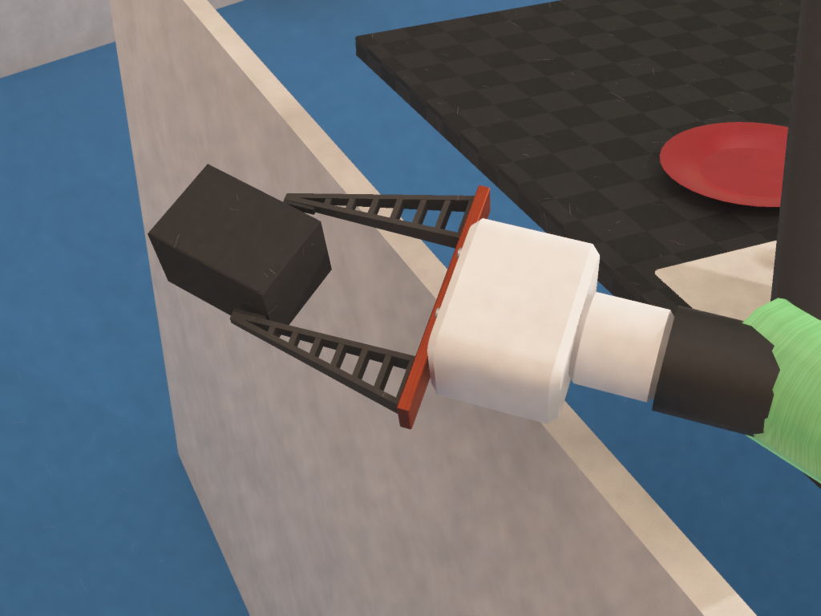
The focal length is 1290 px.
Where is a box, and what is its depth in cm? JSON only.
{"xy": [240, 248], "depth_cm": 61.7}
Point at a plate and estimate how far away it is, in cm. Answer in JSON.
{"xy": [730, 161], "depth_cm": 138.2}
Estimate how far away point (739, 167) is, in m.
1.37
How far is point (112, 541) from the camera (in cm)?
181.0
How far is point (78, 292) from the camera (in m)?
2.37
